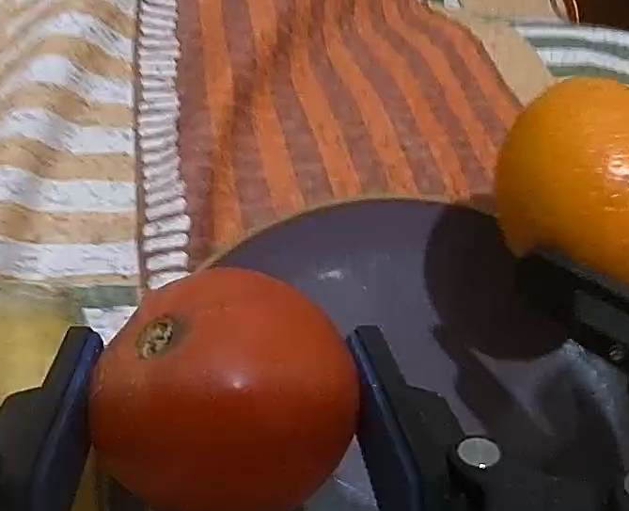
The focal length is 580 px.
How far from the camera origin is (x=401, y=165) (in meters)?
0.232

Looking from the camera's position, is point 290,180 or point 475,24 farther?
point 475,24

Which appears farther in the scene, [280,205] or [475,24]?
[475,24]

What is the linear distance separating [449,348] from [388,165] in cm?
7.8

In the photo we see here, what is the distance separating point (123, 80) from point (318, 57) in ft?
0.301

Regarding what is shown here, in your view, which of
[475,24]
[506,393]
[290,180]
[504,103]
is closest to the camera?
[506,393]

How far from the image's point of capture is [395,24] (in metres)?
0.293

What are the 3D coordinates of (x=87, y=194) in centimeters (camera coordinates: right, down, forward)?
(-7.9, -2.1, 19.0)

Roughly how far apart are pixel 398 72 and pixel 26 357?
0.205m

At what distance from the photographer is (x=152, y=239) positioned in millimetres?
189

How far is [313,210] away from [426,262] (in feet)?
0.146

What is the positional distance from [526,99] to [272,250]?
16.5 cm

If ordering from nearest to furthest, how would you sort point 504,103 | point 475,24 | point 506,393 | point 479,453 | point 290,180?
point 479,453
point 506,393
point 290,180
point 504,103
point 475,24

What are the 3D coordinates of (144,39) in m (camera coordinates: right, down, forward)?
(-0.073, -0.094, 0.232)

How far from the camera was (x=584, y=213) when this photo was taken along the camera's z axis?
13.5cm

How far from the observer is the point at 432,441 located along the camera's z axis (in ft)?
0.280

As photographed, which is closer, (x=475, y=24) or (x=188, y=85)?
(x=188, y=85)

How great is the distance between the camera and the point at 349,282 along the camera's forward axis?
0.196 m

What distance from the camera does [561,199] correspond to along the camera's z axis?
0.138 metres

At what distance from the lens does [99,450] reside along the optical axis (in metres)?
0.099

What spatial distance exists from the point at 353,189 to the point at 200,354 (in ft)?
0.454

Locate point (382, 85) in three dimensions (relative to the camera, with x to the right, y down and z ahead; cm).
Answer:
(3.2, -7.6, 25.4)

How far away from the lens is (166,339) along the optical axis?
9.6cm
